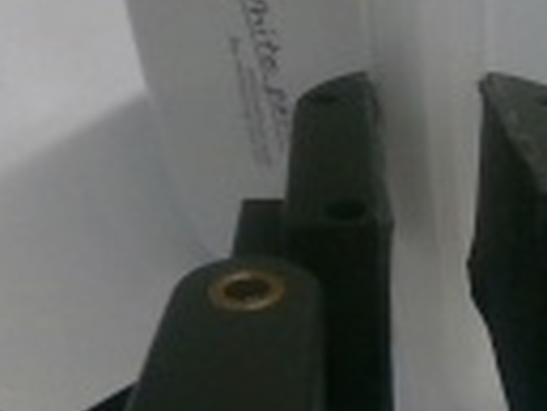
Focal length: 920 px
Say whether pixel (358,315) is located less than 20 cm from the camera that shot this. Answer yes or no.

Yes

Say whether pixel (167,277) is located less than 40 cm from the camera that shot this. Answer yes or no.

Yes

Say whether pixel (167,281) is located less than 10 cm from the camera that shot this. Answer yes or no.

No

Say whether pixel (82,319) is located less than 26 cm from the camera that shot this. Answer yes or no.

Yes

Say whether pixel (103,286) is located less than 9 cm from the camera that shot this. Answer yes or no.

No

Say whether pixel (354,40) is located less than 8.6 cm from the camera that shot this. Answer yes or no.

No

